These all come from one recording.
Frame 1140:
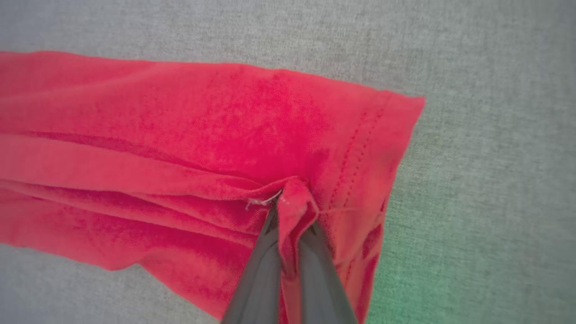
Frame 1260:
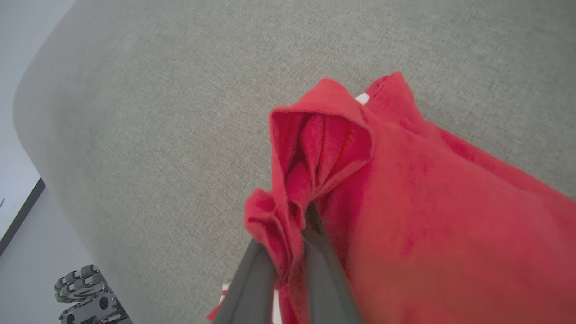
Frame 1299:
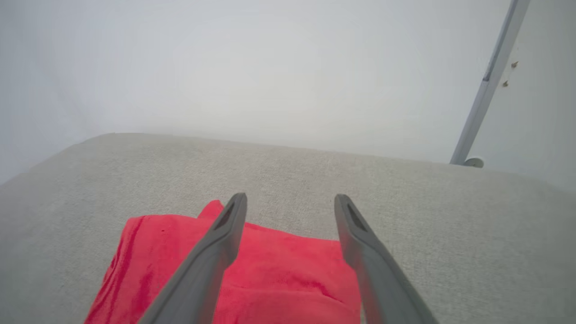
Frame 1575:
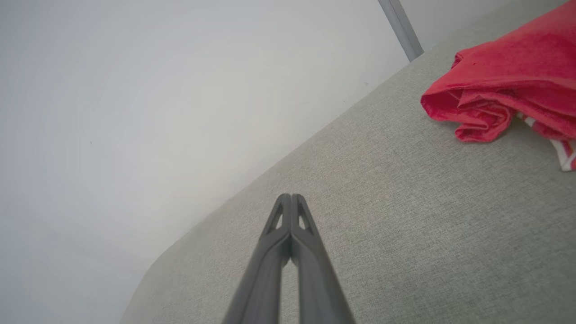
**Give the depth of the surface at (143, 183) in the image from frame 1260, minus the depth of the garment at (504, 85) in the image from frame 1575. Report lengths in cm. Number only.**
4.6

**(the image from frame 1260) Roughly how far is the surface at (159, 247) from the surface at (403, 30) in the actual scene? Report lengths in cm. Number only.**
25.8

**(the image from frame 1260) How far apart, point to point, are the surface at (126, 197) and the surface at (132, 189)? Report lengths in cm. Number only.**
1.0

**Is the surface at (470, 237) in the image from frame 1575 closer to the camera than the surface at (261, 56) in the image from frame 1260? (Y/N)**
Y

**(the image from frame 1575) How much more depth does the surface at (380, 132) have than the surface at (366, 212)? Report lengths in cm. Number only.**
6.6

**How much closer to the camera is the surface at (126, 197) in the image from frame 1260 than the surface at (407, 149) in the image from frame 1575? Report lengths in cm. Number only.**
3.3

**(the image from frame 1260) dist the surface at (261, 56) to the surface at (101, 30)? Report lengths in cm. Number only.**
25.9

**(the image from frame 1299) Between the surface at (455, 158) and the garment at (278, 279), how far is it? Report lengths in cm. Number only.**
55.5

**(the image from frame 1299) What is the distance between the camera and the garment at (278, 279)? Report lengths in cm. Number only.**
16.7

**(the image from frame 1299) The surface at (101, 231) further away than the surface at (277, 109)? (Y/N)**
N

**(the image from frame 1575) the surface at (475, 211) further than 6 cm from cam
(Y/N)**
Y

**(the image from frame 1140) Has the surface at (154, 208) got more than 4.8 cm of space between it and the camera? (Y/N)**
Y

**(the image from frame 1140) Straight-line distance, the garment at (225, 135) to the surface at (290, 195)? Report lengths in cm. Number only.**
4.6

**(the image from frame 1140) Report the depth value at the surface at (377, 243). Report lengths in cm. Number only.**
9.3

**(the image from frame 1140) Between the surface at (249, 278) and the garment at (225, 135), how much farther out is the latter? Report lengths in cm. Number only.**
4.5

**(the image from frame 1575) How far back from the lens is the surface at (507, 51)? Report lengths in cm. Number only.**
17.0

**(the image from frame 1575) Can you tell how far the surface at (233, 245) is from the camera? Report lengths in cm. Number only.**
35.0

